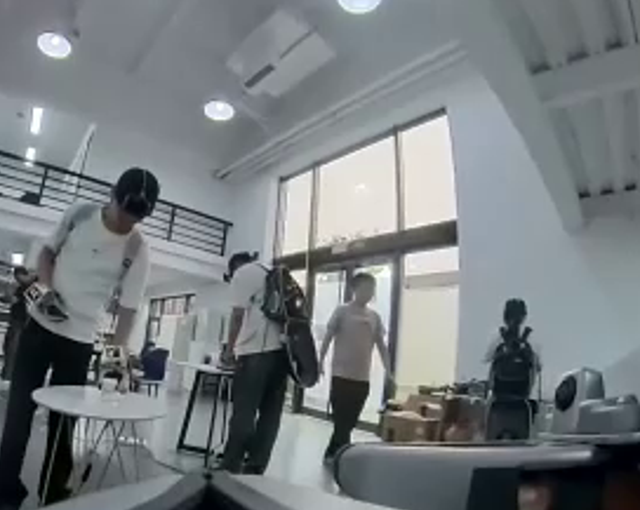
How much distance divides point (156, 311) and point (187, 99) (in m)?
3.798

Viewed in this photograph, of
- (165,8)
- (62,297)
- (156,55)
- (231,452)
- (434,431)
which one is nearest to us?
(62,297)

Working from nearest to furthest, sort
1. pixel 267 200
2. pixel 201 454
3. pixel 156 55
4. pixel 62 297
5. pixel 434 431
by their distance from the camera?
pixel 62 297
pixel 201 454
pixel 434 431
pixel 156 55
pixel 267 200

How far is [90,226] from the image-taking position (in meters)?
1.236

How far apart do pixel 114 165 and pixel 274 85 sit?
2838mm

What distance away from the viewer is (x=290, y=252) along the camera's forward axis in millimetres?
5814

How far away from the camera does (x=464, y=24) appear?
4.723 ft

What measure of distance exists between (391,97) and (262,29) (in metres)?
1.860

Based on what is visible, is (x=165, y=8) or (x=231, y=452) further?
(x=165, y=8)

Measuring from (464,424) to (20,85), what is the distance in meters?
6.745

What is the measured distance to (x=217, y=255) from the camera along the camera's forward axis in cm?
606.0

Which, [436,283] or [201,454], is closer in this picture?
[201,454]

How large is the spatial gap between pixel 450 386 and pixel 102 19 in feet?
19.740

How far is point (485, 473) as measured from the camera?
115 mm

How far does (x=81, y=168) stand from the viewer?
4715 mm

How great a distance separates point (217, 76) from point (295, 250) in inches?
115.58

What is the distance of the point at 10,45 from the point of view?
335.5 centimetres

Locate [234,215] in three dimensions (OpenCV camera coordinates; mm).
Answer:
(-1561, -771, 6536)

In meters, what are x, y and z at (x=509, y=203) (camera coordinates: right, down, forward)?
(1.910, -0.534, 3.656)

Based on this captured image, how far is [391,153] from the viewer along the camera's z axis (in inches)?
197.69

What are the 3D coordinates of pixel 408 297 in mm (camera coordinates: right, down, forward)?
(1079, 497, 4465)

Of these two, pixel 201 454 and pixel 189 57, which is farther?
pixel 189 57

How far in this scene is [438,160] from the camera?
4.523 metres
